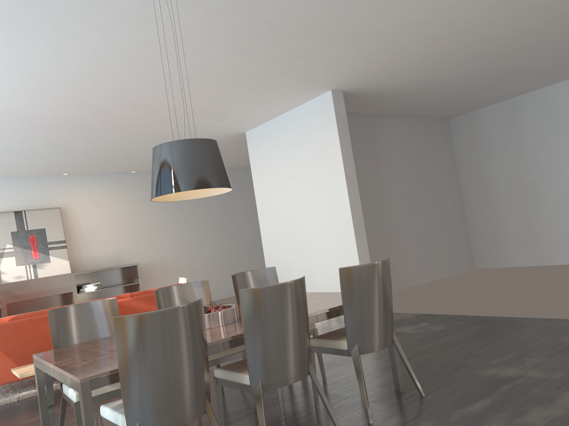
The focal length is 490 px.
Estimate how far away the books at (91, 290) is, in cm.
961.0
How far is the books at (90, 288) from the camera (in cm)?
961.2
